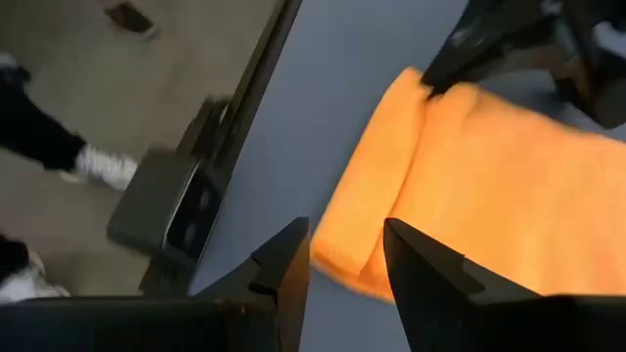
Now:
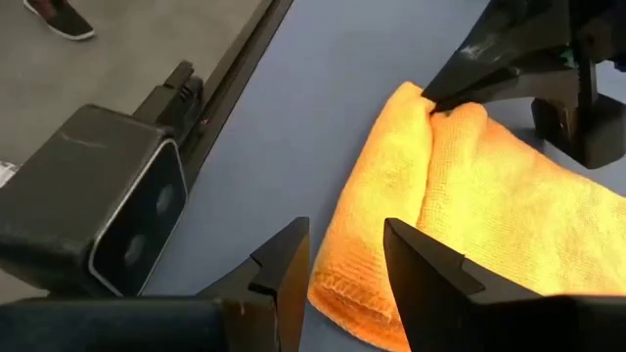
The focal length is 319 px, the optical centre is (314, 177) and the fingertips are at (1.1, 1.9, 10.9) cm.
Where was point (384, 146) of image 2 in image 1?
[378, 136]
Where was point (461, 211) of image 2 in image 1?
[445, 186]
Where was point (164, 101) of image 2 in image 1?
[196, 132]
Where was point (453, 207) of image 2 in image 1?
[436, 183]
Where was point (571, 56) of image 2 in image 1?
[563, 23]
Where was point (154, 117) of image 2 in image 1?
[190, 149]
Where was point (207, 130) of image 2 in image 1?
[237, 135]
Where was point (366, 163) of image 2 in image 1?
[361, 153]
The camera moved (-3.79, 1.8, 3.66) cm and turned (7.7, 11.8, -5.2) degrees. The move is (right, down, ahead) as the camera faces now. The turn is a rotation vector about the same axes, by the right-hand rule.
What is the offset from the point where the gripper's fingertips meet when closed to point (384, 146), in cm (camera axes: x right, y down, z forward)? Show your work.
In image 1: (378, 136)
Lens distortion: small
With the camera's turn undone = (378, 136) rotated by (-7.7, -11.8, 5.2) degrees = (313, 182)
Parallax in x = 313 - 384 = -71 px
Pixels from centre = 313 - 314 = -1 px
Depth = (focal length * move right - pixels from centre * move ahead) / parallax = (319 * (-3.79) - (-1) * 3.66) / (-71) = (-1209.01 - (-3.66)) / (-71) = -1205.35 / (-71) = 17.0 cm
Right of the camera = (x - centre x) * depth / focal length = (384 - 314) * 17.0 / 319 = 3.7 cm
Down from the camera = (y - centre y) * depth / focal length = (146 - 177) * 17.0 / 319 = -1.7 cm
Offset = (right, down, depth) - fingertips = (3.7, -1.7, 17.0) - (1.1, 1.9, 10.9) = (2.6, -3.6, 6.1) cm
Is that point where the fingertips would close? no
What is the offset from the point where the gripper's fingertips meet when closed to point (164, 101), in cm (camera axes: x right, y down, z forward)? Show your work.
In image 1: (196, 132)
Lens distortion: small
With the camera's turn undone = (196, 132) rotated by (-7.7, -11.8, 5.2) degrees = (119, 158)
Parallax in y = 158 - 101 = 57 px
Pixels from centre = 158 - 177 = -19 px
Depth = (focal length * move down - pixels from centre * move ahead) / parallax = (319 * 1.8 - (-19) * 3.66) / 57 = (574.2 - (-69.54)) / 57 = 643.74 / 57 = 11.3 cm
Right of the camera = (x - centre x) * depth / focal length = (164 - 314) * 11.3 / 319 = -5.3 cm
Down from the camera = (y - centre y) * depth / focal length = (101 - 177) * 11.3 / 319 = -2.7 cm
Offset = (right, down, depth) - fingertips = (-5.3, -2.7, 11.3) - (1.1, 1.9, 10.9) = (-6.4, -4.6, 0.4) cm
Is that point where the fingertips would close? no
